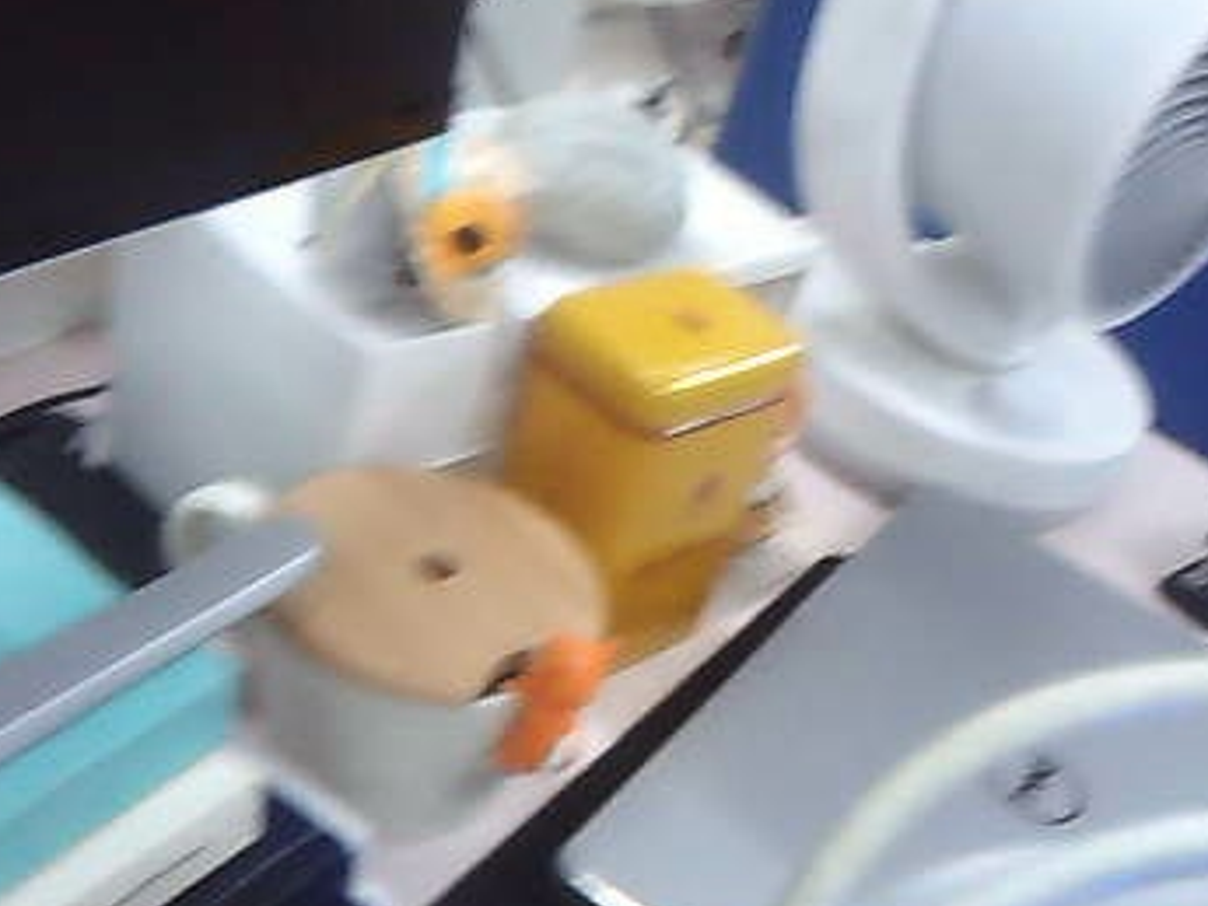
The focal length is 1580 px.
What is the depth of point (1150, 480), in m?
0.84
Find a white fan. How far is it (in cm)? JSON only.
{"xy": [1101, 127], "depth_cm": 61.7}
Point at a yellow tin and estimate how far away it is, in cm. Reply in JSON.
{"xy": [653, 407], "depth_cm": 50.3}
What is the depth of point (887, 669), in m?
0.61
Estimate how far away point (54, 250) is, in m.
0.35
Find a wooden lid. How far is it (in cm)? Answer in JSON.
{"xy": [418, 655], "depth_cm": 44.6}
